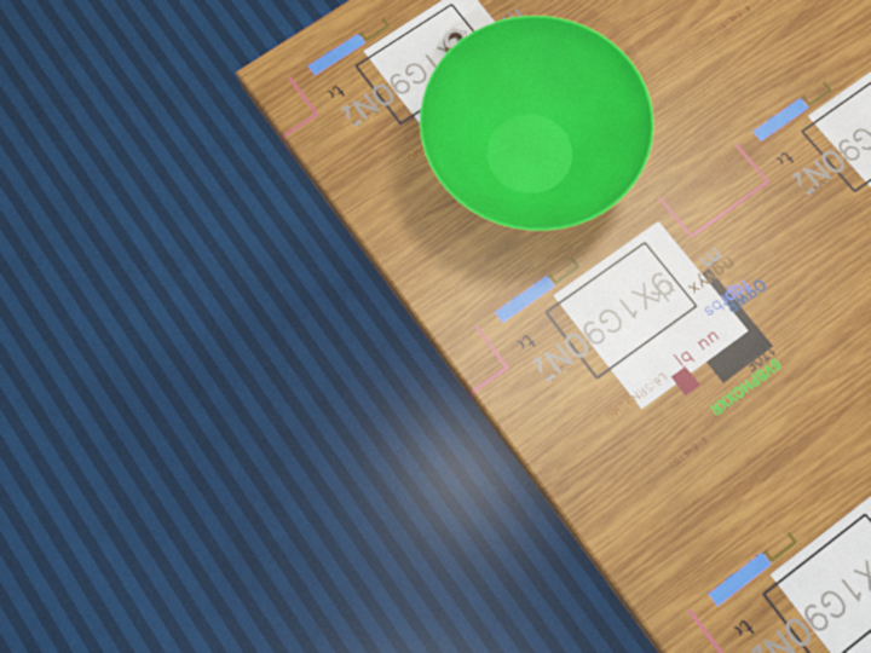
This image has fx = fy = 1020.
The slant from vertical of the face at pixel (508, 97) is 48°.
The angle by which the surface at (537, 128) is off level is 0°.
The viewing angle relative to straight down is 14°.
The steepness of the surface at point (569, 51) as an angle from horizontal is 53°.
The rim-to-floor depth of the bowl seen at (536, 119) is 2.5 inches.
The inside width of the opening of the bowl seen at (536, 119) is 7.0 inches.
